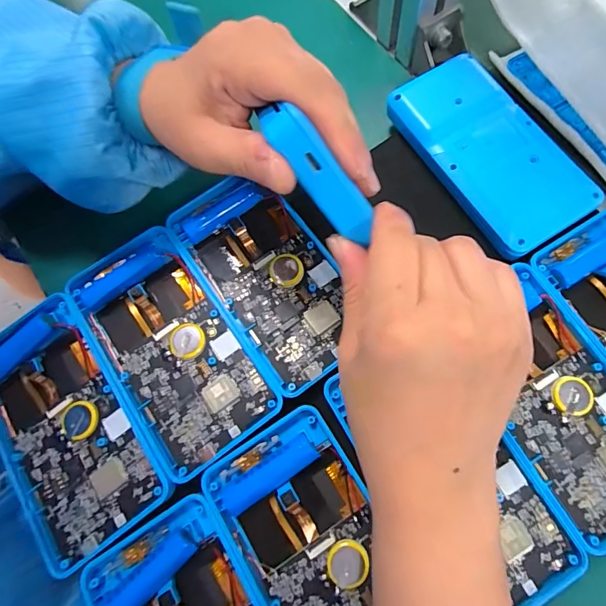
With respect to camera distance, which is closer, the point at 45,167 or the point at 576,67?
the point at 45,167

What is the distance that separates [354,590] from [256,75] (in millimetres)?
237

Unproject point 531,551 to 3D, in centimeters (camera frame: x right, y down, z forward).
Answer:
(11.2, 12.1, 21.2)

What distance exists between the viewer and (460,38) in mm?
300

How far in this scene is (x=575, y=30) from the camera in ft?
0.926

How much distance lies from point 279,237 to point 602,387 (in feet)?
0.659

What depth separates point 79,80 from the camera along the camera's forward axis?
0.631ft

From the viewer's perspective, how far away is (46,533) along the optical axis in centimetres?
23.9

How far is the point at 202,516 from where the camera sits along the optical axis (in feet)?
0.763

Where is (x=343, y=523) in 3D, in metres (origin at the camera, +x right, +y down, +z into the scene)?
(0.021, 0.111, 0.224)

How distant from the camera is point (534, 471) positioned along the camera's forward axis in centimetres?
21.9

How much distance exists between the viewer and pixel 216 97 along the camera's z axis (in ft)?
0.589

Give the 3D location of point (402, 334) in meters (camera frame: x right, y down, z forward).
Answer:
(0.033, 0.010, 0.143)

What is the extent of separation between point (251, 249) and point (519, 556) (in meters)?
0.215

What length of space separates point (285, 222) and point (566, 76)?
214 millimetres

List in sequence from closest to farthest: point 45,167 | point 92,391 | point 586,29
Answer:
point 45,167, point 92,391, point 586,29

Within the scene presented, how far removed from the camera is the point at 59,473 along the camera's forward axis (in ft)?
0.808

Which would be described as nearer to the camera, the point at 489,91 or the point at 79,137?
the point at 79,137

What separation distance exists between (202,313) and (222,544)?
0.121 metres

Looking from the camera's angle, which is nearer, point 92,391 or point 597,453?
point 597,453

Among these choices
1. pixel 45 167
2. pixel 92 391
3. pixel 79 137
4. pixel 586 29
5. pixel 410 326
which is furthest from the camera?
pixel 586 29

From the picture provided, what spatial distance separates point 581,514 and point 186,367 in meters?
0.219

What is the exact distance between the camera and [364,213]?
17.8cm
